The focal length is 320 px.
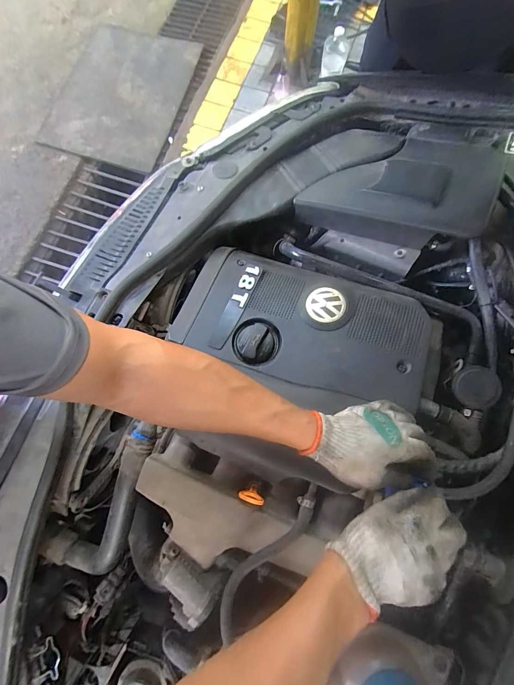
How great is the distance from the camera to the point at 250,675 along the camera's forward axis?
262 mm

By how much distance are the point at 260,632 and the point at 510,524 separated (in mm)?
400

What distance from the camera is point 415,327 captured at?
0.51m

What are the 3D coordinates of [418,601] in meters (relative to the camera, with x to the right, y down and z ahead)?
(0.161, 0.259, 0.318)

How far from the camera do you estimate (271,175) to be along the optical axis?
64.0 centimetres

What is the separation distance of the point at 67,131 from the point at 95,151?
0.651 feet

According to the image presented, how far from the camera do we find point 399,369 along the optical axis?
48.6 centimetres

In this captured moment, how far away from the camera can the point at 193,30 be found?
1.88 m

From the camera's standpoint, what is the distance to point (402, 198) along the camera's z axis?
548mm

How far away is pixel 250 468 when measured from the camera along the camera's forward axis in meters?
0.48

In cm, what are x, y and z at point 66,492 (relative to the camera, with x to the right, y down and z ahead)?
(-33.5, 26.4, 56.1)

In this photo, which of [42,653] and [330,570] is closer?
[330,570]

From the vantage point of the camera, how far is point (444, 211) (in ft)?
1.72

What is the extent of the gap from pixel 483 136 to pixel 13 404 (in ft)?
3.26

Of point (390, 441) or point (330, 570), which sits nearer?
point (330, 570)

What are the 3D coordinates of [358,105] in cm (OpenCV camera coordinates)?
(21.4, -50.1, 67.3)

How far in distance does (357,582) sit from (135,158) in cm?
186.3

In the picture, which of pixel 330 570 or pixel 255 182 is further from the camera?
pixel 255 182

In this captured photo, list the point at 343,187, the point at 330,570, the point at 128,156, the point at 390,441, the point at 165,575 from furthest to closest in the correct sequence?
1. the point at 128,156
2. the point at 343,187
3. the point at 165,575
4. the point at 390,441
5. the point at 330,570

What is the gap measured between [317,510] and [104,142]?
6.277 feet

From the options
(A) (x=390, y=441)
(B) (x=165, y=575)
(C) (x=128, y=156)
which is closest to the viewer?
(A) (x=390, y=441)

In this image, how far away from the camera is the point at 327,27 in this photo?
177.4cm

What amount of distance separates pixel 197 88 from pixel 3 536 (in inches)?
82.73
